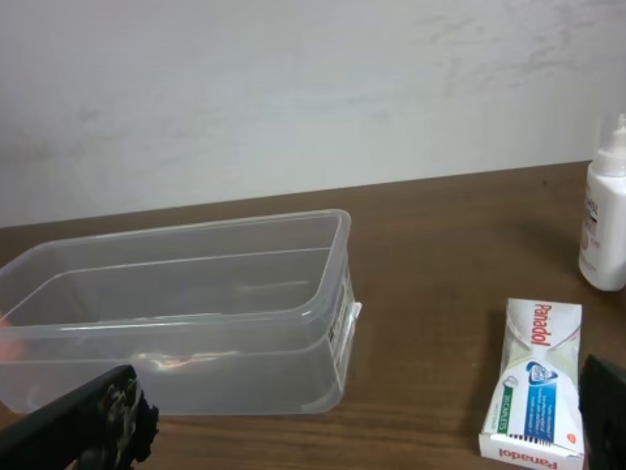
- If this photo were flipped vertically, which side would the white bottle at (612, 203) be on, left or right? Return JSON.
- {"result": "right"}
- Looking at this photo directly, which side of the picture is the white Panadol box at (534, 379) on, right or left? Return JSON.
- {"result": "right"}
